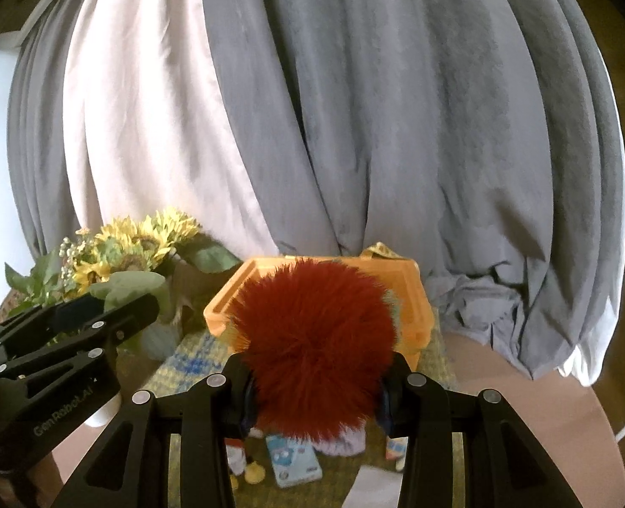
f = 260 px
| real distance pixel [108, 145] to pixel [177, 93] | 7.3 inches |
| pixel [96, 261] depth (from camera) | 11.2 inches |
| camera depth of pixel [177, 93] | 14.4 inches |
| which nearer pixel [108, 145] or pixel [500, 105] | pixel [500, 105] |
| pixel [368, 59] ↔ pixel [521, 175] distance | 10.9 inches |
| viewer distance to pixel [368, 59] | 11.9 inches |
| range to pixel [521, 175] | 10.6 inches |
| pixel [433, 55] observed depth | 11.6 inches |
